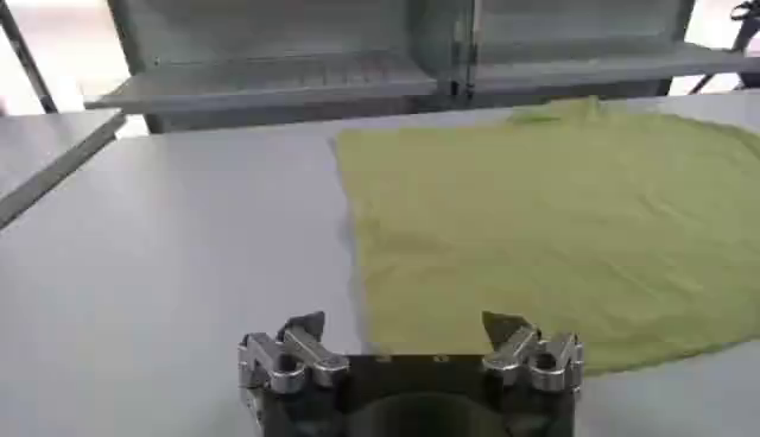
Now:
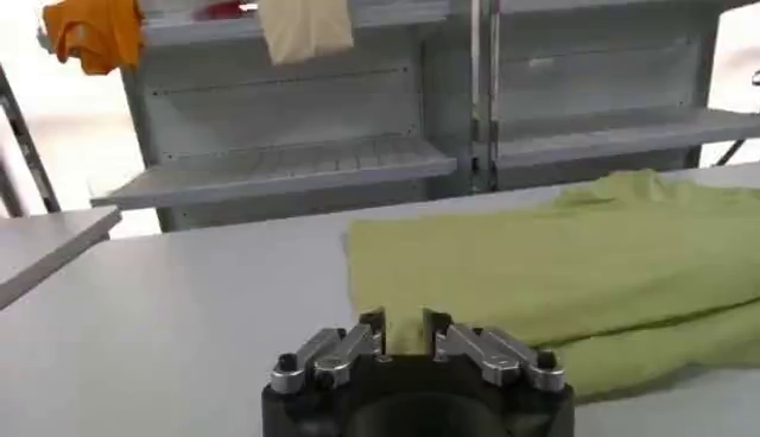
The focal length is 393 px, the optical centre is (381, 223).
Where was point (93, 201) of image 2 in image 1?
[85, 104]
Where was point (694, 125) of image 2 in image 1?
[666, 58]
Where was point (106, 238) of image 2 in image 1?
[113, 138]
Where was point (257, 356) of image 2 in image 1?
[270, 221]
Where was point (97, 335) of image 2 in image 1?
[144, 206]
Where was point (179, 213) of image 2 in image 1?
[167, 120]
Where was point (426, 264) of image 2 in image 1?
[398, 164]
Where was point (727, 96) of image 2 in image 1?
[705, 29]
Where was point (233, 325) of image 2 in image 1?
[249, 202]
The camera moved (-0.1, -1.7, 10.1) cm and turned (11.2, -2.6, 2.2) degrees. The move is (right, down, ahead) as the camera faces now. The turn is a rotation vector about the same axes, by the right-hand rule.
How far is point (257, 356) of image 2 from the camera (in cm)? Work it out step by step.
Same point in image 1: (270, 221)
Lens distortion: small
With the camera's turn undone = (270, 221) rotated by (-11.2, 2.6, -2.2) degrees = (289, 302)
Shift in y = 302 - 356 = -54 px
Pixels from centre = 302 - 223 = 79 px
Depth = (focal length * move down - pixels from centre * move ahead) / shift = (393 * (-1.7) - 79 * 10.1) / (-54) = (-668.1 - 797.9) / (-54) = -1466 / (-54) = 27.1 cm
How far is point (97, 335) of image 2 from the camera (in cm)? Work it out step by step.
Same point in image 1: (144, 206)
Lens distortion: small
With the camera's turn undone = (144, 206) rotated by (-11.2, 2.6, -2.2) degrees = (166, 291)
Shift in x = 166 - 97 = 69 px
Pixels from centre = 166 - 381 = -215 px
Depth = (focal length * move right - pixels from centre * move ahead) / shift = (393 * (-0.1) - (-215) * 10.1) / 69 = (-39.3 - (-2171.5)) / 69 = 2132.2 / 69 = 30.9 cm
